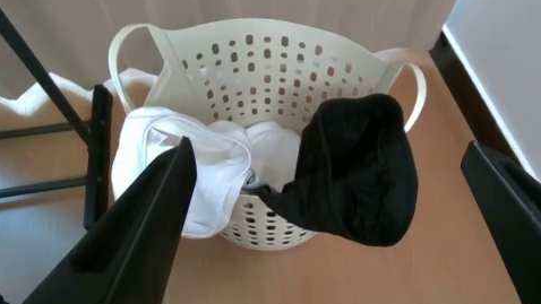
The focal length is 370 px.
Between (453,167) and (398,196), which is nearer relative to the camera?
(398,196)

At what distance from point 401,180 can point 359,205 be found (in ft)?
0.219

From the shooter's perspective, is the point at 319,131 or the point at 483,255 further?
the point at 483,255

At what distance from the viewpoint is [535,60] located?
2.777ft

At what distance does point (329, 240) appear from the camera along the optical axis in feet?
2.642

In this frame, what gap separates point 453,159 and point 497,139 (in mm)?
146

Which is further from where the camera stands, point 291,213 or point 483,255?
point 483,255

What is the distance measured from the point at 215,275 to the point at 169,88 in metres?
0.391

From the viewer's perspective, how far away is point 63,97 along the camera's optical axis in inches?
29.31

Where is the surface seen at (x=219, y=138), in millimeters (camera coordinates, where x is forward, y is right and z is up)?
(510, -69, 18)

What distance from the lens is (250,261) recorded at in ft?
2.574

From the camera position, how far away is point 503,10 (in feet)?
2.952

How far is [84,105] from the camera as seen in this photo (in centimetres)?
98.2

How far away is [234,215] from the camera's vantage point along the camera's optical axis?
602mm

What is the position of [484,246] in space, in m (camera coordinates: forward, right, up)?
(0.800, 0.501, -0.222)

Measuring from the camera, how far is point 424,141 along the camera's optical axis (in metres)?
0.948

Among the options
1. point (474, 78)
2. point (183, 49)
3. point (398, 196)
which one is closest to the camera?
point (398, 196)

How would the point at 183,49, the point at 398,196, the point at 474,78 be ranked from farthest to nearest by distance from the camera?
the point at 474,78 → the point at 183,49 → the point at 398,196

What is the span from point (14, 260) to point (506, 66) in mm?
1257

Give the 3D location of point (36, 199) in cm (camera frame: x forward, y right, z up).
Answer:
(85.2, -52.1, -10.8)

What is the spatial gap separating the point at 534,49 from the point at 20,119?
127.9 cm

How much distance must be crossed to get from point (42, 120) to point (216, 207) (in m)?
0.677

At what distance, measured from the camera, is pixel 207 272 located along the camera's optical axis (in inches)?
30.42
